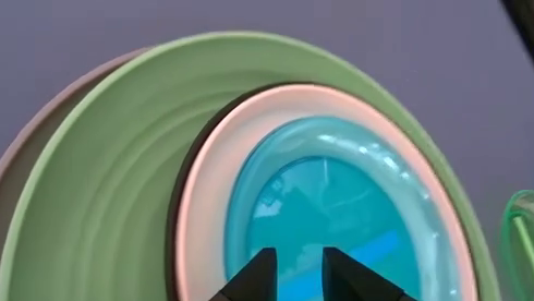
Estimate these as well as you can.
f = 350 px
**Question:** how far ahead of the gripper tips is the large light green plate near (81, 281) along its axis
[mm]
**Answer:** About 17 mm.

**Question:** What vertical correction in the tool frame aligns the tool tip with the large light green plate near (81, 281)? [mm]
**Answer:** Down by 19 mm.

**Question:** In this wrist-cam shot, is the large light green plate near (81, 281) on the left or the right side of the fingers?
**Answer:** Left.

